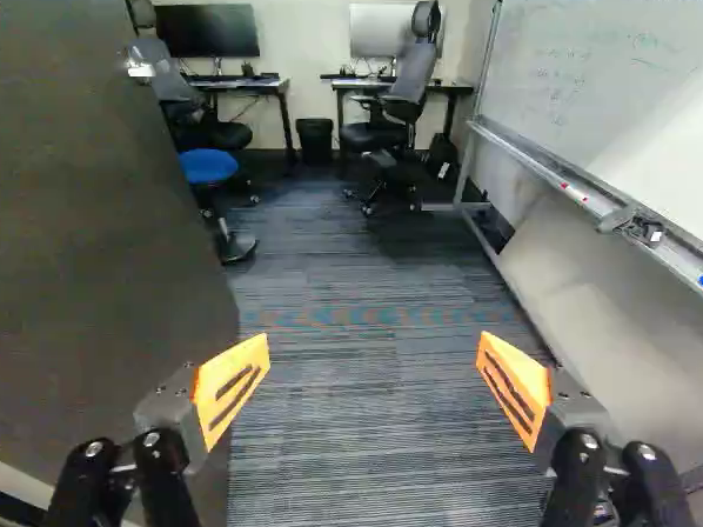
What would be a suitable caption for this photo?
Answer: An open gripper with orange fingers faces a pair of office desks.
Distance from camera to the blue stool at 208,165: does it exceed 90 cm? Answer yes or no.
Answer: yes
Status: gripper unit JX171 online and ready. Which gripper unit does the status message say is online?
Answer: The gripper unit online is JX171.
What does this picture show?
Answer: An orange-tipped gripper is held open above a dark striped carpet in an office, with desks, monitors and chairs at the back and a whiteboard on the right.
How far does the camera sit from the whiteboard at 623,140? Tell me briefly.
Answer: The whiteboard at 623,140 lies at roughly 78.5 cm from the camera.
